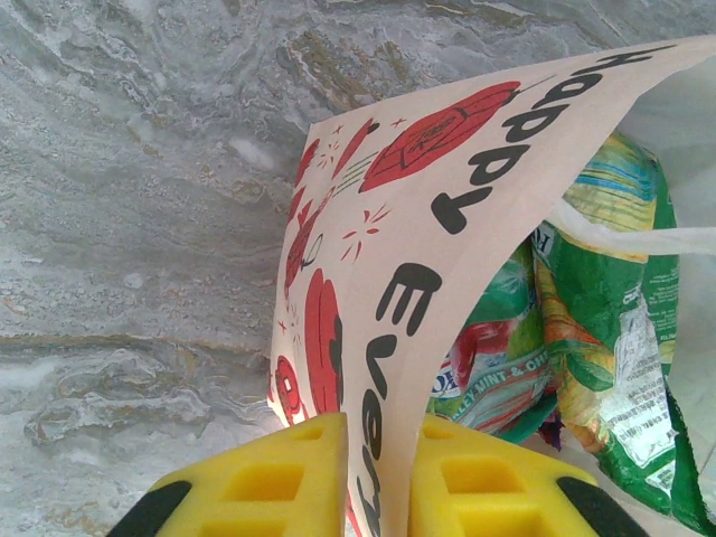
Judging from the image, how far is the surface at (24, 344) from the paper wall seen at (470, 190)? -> Roughly 11 in
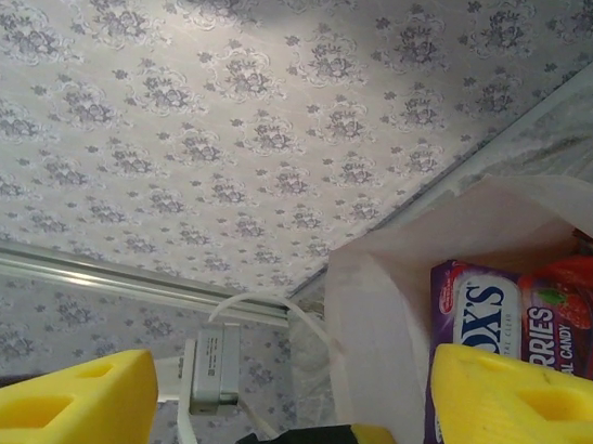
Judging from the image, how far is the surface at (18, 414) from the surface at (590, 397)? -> Roughly 4 in
